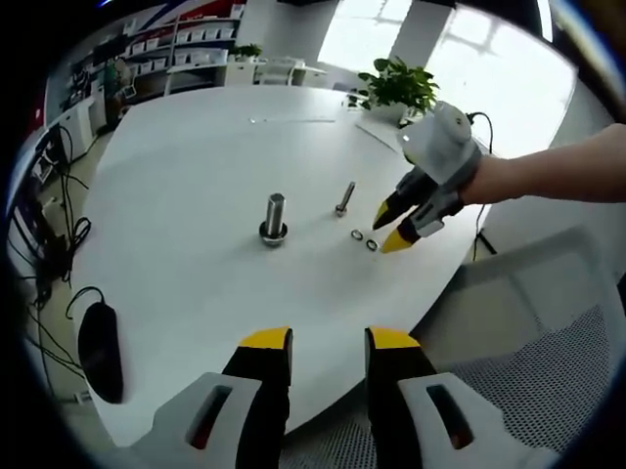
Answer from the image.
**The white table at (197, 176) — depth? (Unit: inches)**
Maybe 11.8 inches.

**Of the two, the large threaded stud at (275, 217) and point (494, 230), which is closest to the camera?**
The nearer one is the large threaded stud at (275, 217).

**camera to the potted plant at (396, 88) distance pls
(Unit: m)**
Around 0.758 meters.

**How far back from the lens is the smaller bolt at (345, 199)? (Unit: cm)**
30.8 centimeters or so.

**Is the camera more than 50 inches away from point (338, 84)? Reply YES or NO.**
YES

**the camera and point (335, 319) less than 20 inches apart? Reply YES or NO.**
YES

